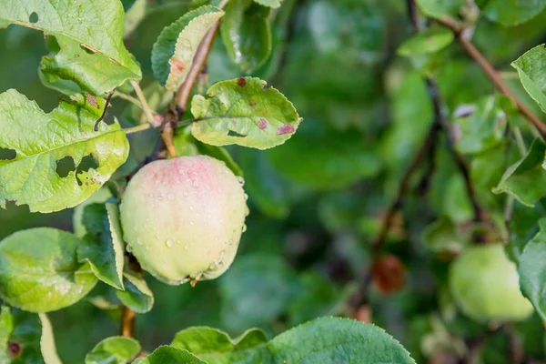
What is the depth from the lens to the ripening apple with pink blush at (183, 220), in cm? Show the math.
Opposite edges: (193, 155), (193, 285)
Physical size across the line of sight ≈ 6.7 cm
Size in pixels = 285 - 155 = 130 px
Focal length ≈ 1630 px
Depth = focal length × physical size / size in pixels = 1630 × 6.7 / 130 = 84.0 cm
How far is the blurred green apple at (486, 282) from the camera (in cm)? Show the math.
Opposite edges: (450, 265), (532, 312)
Physical size across the line of sight ≈ 6.2 cm
Size in pixels = √((532 - 450)² + (312 - 265)²) = 95 px
Depth = focal length × physical size / size in pixels = 1630 × 6.2 / 95 = 106.4 cm
